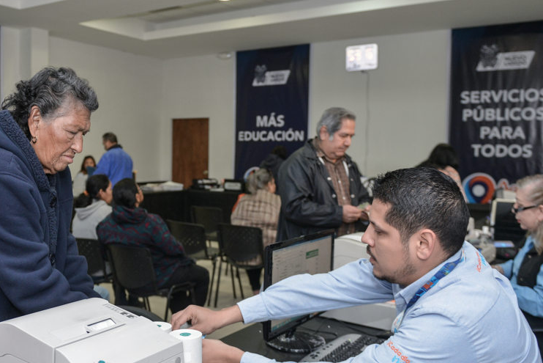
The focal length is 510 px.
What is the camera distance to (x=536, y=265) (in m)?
2.39

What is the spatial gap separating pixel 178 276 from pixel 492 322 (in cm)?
260

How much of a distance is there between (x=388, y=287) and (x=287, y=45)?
6708mm

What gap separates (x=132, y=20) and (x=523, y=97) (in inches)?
207

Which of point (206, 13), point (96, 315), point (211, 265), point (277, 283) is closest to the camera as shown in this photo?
point (96, 315)

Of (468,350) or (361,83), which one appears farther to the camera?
(361,83)

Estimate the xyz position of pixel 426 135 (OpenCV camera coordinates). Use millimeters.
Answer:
(2072, -619, 7015)

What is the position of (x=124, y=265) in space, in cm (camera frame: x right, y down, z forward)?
(-97, 55, 332)

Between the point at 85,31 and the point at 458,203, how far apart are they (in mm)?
6667

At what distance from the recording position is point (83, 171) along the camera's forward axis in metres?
7.43

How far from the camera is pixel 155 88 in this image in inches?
356

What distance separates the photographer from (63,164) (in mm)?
1369

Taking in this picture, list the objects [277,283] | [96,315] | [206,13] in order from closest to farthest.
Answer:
[96,315], [277,283], [206,13]

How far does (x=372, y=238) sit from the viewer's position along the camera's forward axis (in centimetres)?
124

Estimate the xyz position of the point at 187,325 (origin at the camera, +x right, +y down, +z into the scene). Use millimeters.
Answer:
(-243, 417, 1465)

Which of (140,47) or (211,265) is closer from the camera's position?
(211,265)

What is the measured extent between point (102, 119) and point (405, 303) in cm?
727

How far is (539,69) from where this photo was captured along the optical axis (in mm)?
6291

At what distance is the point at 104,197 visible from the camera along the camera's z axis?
409 centimetres

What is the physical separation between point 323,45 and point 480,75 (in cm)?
223

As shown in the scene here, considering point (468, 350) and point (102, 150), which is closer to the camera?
point (468, 350)

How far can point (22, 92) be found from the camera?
1.31 meters

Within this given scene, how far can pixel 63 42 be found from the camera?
23.9 ft
